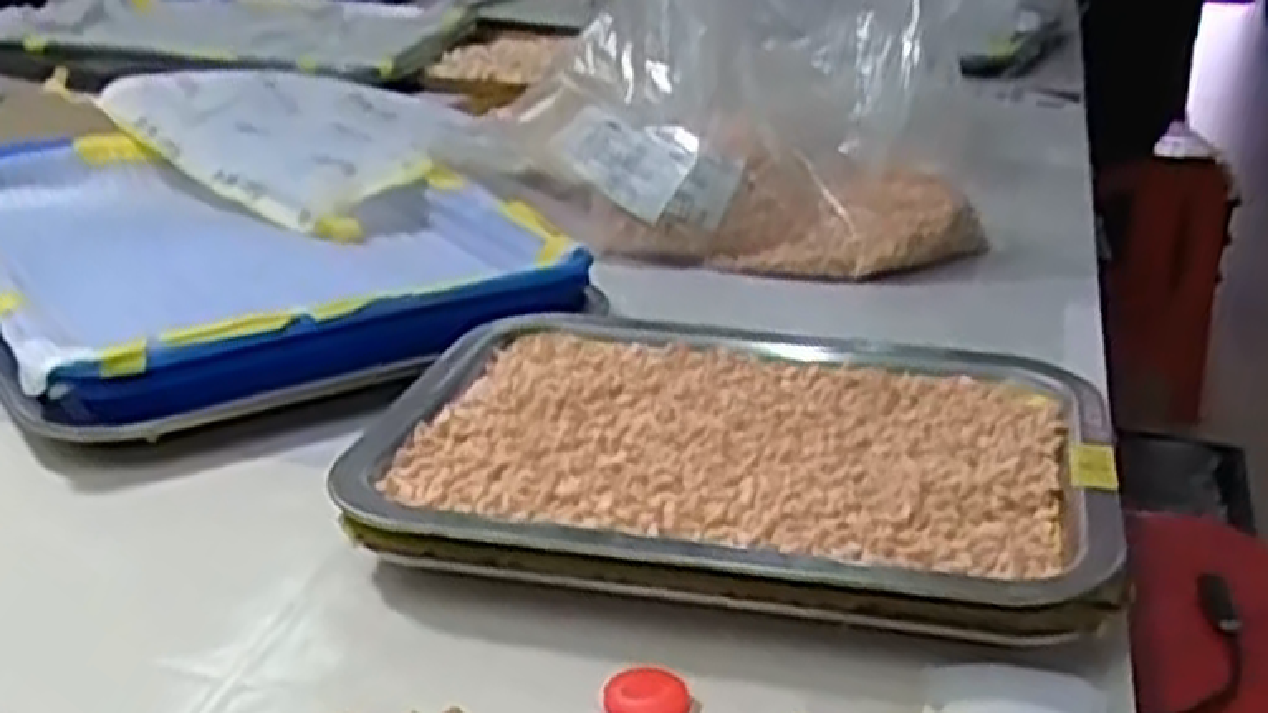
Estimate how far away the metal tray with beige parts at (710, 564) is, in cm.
50.1
